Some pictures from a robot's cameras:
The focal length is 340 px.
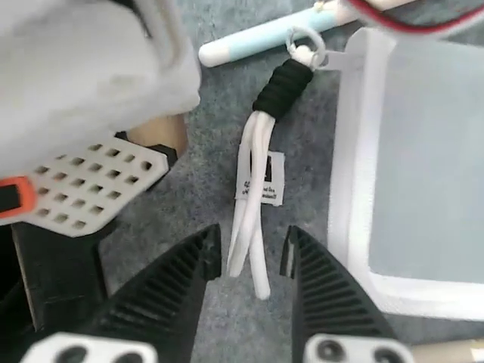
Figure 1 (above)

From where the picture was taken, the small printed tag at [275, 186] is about 0.19 m away.
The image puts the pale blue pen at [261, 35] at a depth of 0.18 m.
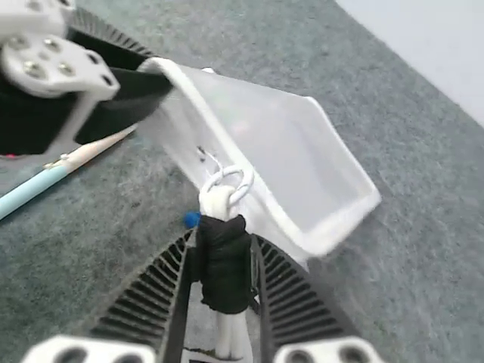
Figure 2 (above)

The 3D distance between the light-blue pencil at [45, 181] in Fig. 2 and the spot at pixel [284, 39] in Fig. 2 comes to 0.32 m.
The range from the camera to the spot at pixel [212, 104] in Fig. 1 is 0.19 m.
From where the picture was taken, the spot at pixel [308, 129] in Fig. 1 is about 0.19 m away.
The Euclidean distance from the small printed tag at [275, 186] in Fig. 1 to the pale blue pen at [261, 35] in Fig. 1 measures 0.08 m.
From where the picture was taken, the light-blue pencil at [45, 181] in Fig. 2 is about 0.26 m away.
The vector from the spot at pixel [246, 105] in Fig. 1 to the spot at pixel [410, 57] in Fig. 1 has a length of 0.09 m.
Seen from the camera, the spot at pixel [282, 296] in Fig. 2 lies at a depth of 0.10 m.
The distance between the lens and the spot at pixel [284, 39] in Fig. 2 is 0.43 m.
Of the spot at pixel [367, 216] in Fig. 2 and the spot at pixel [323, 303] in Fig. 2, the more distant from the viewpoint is the spot at pixel [367, 216] in Fig. 2.
